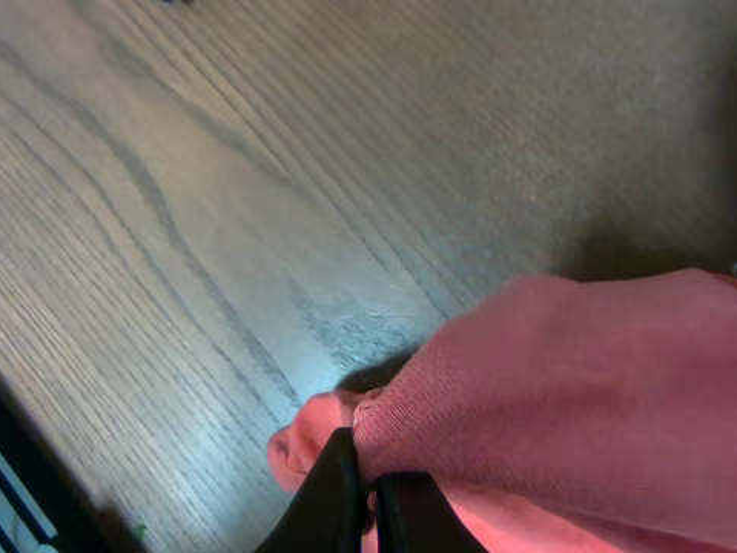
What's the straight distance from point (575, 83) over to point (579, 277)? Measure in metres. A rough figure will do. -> 0.08m
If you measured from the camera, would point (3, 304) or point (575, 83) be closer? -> point (575, 83)
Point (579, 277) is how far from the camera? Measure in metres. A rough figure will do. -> 0.21m
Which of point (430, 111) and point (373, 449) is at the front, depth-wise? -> point (373, 449)
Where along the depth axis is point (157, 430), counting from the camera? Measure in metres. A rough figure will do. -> 0.26m
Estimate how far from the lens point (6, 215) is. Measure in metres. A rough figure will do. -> 0.29m
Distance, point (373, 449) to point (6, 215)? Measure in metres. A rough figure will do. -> 0.30m
